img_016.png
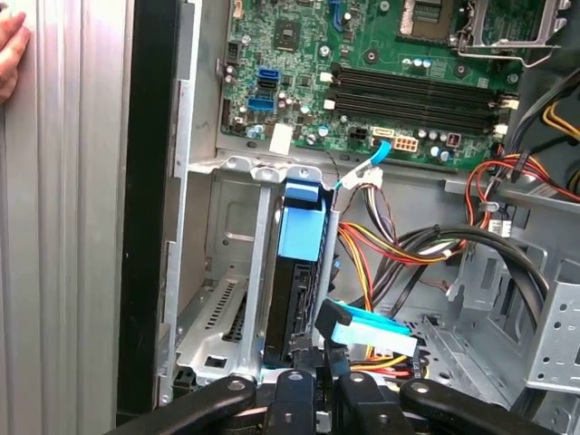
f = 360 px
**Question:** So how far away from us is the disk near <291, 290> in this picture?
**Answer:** 0.196 m

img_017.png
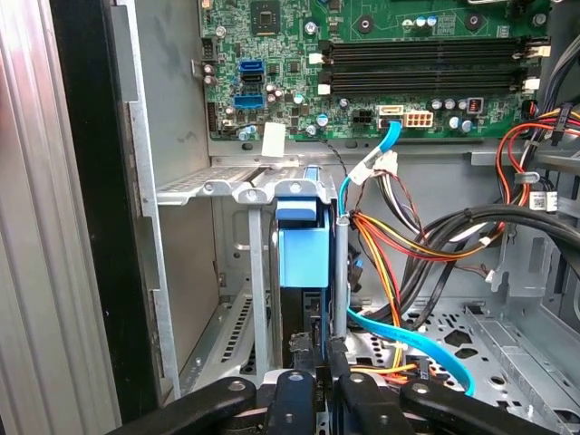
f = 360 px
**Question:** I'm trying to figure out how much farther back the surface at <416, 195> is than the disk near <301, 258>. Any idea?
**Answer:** 0.143 m

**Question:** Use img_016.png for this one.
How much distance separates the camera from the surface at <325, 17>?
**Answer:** 0.292 m

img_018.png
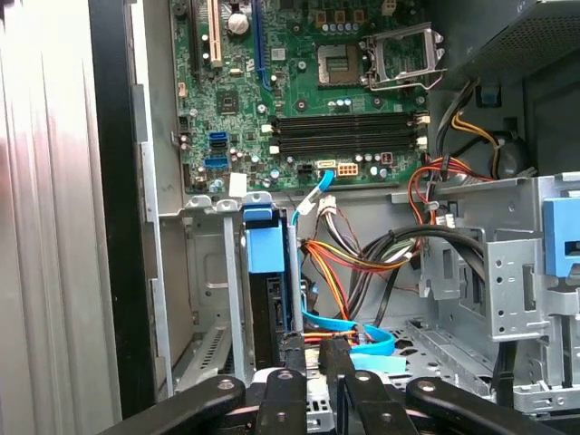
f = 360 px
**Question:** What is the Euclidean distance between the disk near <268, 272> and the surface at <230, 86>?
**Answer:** 0.216 m

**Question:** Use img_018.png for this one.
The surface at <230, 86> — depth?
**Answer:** 0.348 m

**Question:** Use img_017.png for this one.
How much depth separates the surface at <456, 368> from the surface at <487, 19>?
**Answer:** 0.072 m

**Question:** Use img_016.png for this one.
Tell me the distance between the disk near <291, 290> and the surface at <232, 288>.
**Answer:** 0.140 m

